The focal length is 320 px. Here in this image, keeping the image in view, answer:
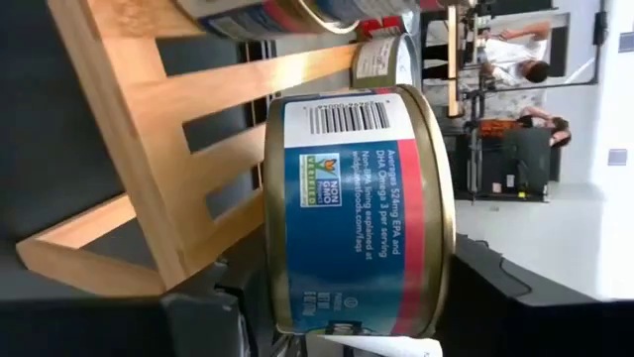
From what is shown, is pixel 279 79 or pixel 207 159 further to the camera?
pixel 279 79

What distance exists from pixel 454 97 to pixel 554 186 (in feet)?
6.572

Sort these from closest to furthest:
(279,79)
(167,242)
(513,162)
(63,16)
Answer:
(63,16)
(167,242)
(279,79)
(513,162)

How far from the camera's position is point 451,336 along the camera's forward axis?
80 mm

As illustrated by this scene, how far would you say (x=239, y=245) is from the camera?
83 mm

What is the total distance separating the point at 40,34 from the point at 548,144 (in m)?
2.873

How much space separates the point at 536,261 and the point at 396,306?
178.06 inches

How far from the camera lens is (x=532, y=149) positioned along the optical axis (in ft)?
7.923

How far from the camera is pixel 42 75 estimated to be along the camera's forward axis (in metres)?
0.209

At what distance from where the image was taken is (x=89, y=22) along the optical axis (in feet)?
0.275

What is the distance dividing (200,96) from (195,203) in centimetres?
3.8

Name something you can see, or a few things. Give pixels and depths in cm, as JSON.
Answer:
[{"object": "blue-and-red-labelled tin", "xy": [363, 208], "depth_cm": 7.7}]

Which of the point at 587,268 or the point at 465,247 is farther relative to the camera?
the point at 587,268

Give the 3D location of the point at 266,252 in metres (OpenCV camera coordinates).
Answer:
(-0.012, 0.018, 0.079)

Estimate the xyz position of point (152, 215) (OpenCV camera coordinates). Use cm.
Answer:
(-5.4, 1.2, 10.6)

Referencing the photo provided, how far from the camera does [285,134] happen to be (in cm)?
8.5

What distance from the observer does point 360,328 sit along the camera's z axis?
86 mm

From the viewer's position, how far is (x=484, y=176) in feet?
8.631
